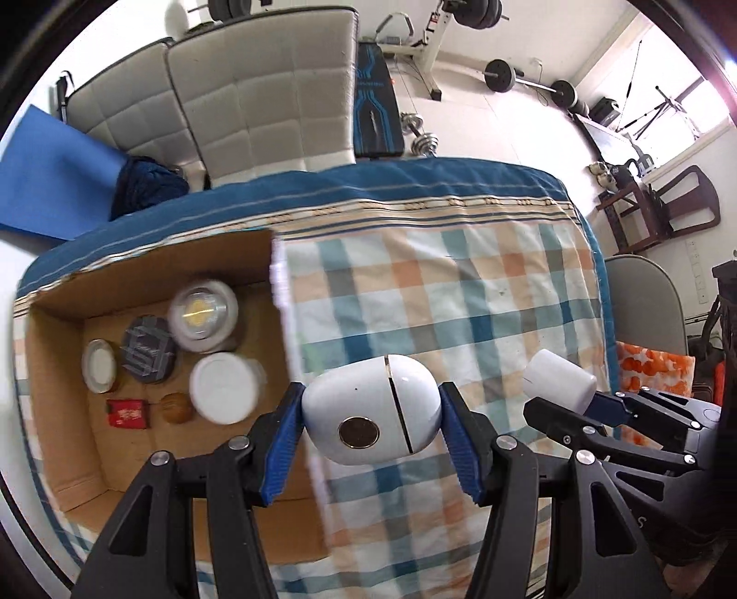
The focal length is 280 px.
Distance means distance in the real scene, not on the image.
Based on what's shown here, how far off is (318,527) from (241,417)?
0.394 ft

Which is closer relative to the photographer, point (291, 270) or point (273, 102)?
point (291, 270)

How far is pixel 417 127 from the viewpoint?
1168mm

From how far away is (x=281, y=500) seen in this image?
243 mm

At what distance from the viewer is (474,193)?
318 mm

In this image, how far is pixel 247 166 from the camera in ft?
2.062

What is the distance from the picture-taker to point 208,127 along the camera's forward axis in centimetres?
46.5

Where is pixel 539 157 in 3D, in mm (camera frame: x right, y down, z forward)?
(1092, -1007, 1377)

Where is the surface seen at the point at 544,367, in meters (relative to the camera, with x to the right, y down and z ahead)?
(0.102, 0.032, 0.141)

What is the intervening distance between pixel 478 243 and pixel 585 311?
0.647 feet

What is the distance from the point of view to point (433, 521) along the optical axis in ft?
0.859

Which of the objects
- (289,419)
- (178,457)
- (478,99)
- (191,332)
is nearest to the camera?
(289,419)

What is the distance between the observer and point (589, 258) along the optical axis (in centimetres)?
32.1

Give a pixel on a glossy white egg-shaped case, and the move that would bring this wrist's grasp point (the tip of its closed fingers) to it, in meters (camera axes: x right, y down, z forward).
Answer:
(371,410), offset (0.001, 0.000, -0.034)

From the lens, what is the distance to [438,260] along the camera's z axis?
12.26 inches

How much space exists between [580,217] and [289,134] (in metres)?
0.650

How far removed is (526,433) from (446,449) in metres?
0.114

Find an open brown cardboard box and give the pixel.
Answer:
(55,392)

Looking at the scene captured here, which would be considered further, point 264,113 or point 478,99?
point 478,99
